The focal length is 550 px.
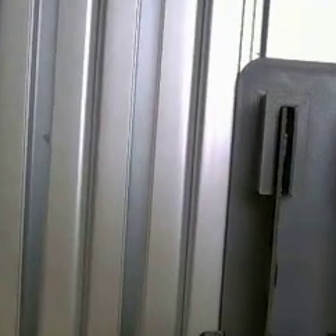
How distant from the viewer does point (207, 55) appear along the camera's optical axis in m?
0.213

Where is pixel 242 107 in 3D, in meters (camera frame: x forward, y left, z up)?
(0.209, -0.029, 0.023)

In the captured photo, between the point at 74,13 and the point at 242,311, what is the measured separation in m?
0.132

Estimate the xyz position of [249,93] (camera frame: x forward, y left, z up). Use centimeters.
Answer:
(20.8, -3.1, 2.8)

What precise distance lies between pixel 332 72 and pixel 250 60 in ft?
0.105

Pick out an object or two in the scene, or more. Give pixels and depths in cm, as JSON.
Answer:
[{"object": "ram", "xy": [269, 269], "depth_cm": 20.6}]

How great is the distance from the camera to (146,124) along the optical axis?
0.217 meters

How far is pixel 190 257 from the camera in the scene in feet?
0.706

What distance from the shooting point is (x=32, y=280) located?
222mm

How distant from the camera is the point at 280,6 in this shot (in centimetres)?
21.0

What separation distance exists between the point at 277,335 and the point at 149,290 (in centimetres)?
5.3

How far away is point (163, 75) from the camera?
21.5 centimetres

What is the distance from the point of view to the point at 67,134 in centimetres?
21.9

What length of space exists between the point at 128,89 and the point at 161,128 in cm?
2.0

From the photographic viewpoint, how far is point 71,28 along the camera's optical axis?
21.8cm
